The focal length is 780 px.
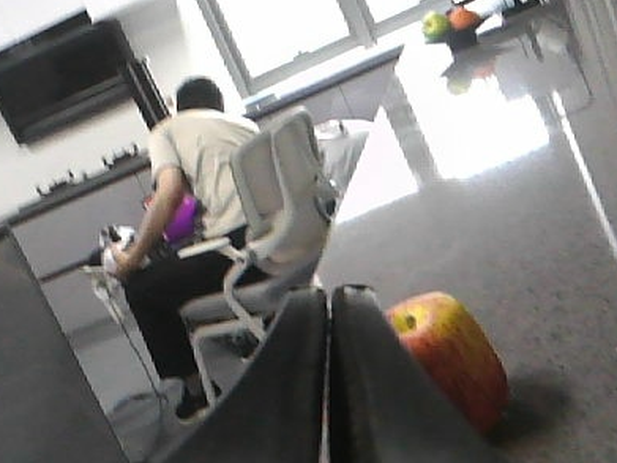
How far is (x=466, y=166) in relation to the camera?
3.008 feet

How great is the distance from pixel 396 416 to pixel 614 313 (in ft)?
1.304

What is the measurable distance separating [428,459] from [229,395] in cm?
2.8

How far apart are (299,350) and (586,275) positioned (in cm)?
44.4

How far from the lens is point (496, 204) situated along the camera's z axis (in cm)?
73.2

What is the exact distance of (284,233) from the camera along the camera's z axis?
2.371 meters

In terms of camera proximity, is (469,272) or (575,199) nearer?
(469,272)

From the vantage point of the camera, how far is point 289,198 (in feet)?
7.821

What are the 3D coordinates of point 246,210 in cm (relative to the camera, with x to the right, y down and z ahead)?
(-18.4, -6.2, 233.8)

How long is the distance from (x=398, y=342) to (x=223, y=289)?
2412mm

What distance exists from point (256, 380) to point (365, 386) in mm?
13

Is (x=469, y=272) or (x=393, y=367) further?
(x=469, y=272)

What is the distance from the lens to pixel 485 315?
52.4cm

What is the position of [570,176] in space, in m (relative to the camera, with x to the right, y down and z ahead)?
(0.241, -0.051, 0.712)

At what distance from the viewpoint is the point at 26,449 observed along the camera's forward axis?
213.6 centimetres

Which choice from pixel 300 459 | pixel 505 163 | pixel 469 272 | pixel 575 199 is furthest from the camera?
pixel 505 163

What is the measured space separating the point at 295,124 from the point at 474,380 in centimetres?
206.5

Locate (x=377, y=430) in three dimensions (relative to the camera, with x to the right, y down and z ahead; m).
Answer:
(0.007, 0.021, 0.085)

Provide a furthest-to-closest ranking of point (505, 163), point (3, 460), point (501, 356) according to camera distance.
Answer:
point (3, 460)
point (505, 163)
point (501, 356)

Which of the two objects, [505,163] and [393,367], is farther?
[505,163]

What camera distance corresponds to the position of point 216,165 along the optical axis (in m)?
2.550

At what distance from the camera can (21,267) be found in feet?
7.666

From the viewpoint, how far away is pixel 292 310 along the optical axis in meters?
0.118
